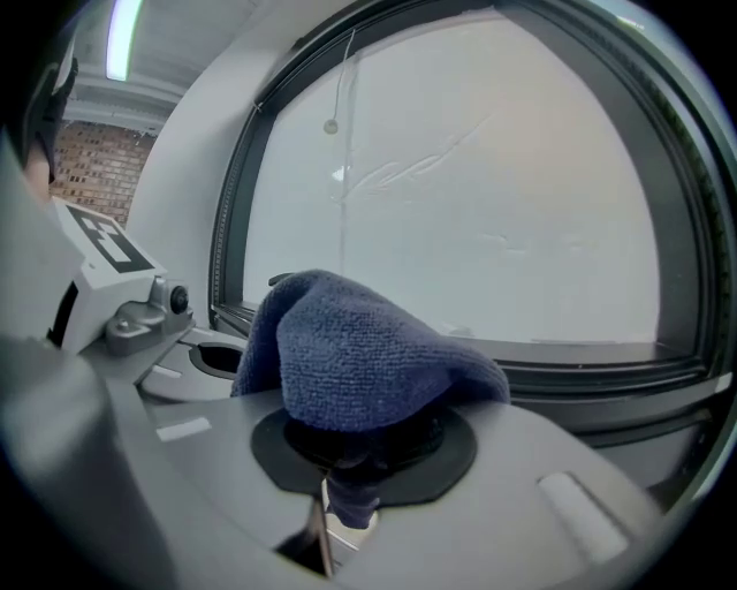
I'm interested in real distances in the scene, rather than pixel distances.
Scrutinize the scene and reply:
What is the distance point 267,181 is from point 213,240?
23.7 centimetres

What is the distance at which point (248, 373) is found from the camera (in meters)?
0.072

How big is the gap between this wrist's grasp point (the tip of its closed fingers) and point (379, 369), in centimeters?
5.5

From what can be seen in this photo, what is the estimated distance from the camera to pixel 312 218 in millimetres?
288

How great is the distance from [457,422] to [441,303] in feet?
0.433

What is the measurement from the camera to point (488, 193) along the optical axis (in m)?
0.146

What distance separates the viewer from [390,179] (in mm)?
206

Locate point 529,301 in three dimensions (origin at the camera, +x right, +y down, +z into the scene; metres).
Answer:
(0.148, 0.009, 0.129)

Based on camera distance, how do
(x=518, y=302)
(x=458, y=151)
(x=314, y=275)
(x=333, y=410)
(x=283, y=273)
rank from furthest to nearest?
(x=283, y=273), (x=458, y=151), (x=518, y=302), (x=314, y=275), (x=333, y=410)

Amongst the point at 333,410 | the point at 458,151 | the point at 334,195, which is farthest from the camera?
the point at 334,195

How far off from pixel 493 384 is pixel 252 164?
0.743 m

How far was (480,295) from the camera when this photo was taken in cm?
15.4

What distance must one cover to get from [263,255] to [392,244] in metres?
0.350

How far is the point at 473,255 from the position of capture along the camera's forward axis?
0.157m

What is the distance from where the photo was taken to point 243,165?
0.413 m

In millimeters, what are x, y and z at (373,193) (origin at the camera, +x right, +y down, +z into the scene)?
(5, -135, 220)

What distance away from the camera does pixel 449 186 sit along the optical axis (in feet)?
0.548

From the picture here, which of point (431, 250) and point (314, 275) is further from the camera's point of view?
point (431, 250)

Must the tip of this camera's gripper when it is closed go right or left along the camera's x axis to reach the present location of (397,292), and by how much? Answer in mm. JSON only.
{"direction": "right", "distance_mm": 39}

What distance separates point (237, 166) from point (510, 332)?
2.464ft

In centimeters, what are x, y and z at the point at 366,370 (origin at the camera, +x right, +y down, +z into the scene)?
(-0.1, 2.8, 5.8)

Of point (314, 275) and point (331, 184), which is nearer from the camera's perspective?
point (314, 275)

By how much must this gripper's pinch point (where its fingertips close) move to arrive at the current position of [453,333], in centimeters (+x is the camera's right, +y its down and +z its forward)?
(9.3, -0.9, 6.2)

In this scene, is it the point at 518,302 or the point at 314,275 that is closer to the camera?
the point at 314,275

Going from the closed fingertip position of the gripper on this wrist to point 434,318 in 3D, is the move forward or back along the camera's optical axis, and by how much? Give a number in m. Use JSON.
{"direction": "forward", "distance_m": 0.073}

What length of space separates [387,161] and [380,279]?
0.541ft

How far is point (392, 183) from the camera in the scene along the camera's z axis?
0.673 feet
